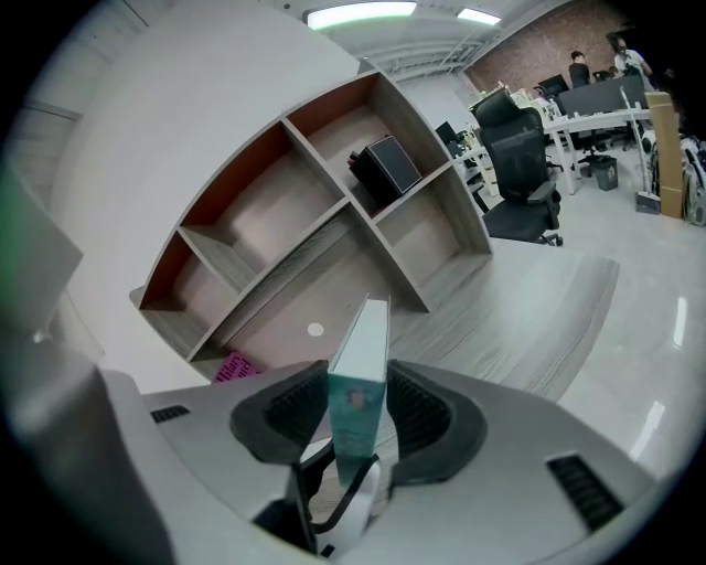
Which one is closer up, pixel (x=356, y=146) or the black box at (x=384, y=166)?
black box at (x=384, y=166)

